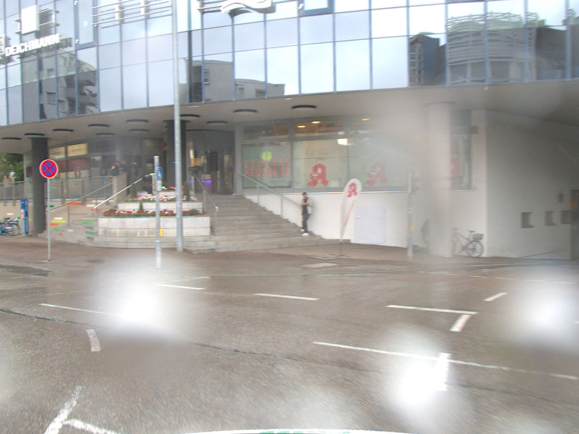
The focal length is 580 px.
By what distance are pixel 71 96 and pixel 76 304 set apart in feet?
36.0

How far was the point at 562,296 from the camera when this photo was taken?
11.8 m

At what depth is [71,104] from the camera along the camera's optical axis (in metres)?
19.5

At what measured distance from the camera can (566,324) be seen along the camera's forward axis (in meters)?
8.55

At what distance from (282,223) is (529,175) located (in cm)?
1038

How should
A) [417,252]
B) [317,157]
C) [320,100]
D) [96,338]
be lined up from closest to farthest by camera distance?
[96,338] → [320,100] → [417,252] → [317,157]

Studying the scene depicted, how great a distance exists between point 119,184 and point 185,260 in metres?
9.77

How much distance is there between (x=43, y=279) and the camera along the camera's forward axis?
1523 cm

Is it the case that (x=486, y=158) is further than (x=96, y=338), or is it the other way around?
(x=486, y=158)

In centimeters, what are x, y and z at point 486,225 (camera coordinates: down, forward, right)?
(31, 2374, 794)

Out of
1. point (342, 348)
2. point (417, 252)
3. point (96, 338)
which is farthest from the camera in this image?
point (417, 252)

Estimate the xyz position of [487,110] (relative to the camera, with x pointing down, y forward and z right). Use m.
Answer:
(-4.09, 23.62, 7.94)

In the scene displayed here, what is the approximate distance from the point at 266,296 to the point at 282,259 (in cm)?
729

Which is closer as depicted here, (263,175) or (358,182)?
(358,182)

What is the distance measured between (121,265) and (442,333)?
13.2 m

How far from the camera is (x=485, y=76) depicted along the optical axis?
1865 cm

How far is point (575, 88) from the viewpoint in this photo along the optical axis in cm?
1920

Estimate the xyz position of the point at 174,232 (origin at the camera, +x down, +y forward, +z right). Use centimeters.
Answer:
(56, 2212, -435)

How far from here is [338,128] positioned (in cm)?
2650

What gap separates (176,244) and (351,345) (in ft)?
49.7

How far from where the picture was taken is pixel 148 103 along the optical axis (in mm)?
21750

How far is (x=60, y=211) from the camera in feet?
97.7

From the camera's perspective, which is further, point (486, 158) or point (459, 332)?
point (486, 158)
